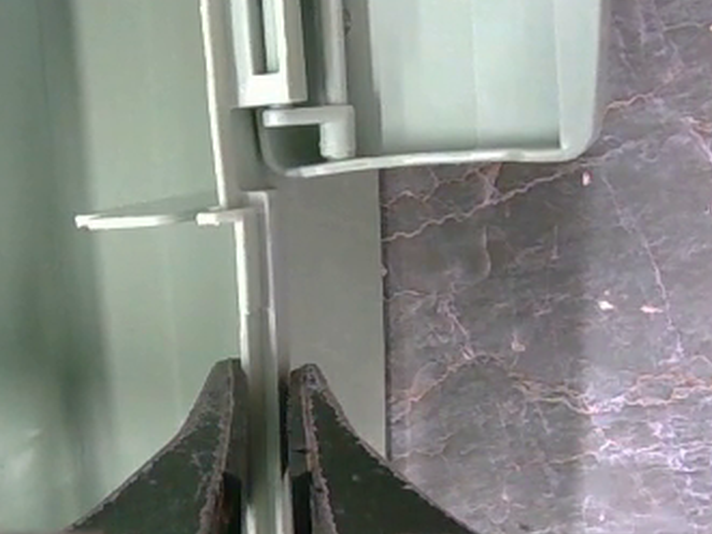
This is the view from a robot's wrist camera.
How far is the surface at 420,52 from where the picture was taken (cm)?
13.9 cm or so.
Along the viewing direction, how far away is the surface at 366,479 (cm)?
9.3 cm or so.
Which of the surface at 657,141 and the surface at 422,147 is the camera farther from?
I think the surface at 657,141.
